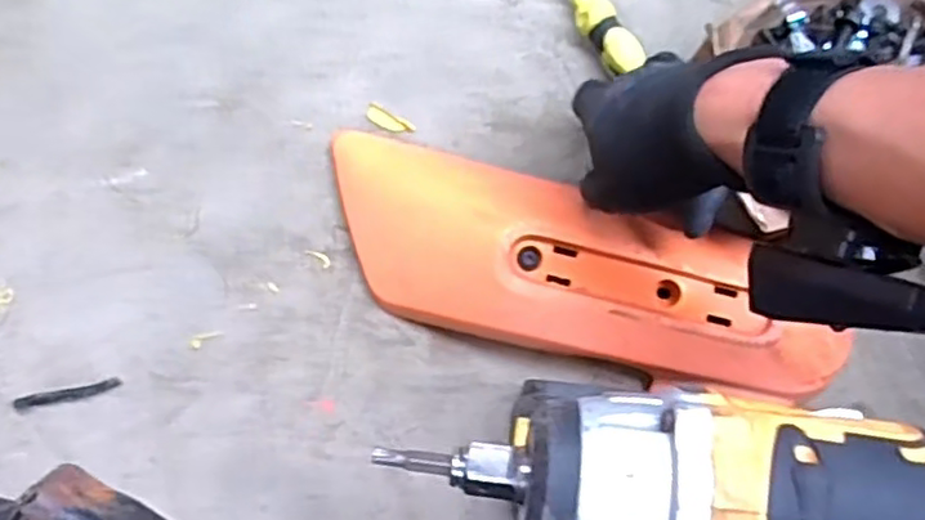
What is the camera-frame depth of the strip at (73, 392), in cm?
46.5
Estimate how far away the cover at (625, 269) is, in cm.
45.9
